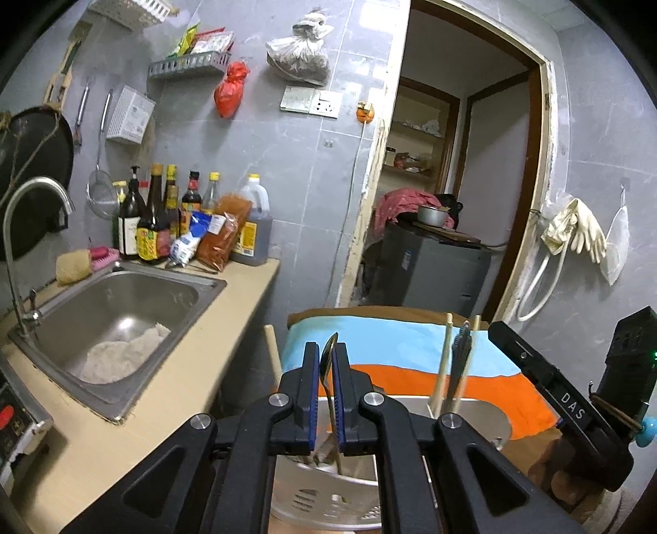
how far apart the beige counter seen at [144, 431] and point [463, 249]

138.1 cm

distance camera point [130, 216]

50.7 cm

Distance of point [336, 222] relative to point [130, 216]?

59.9 cm

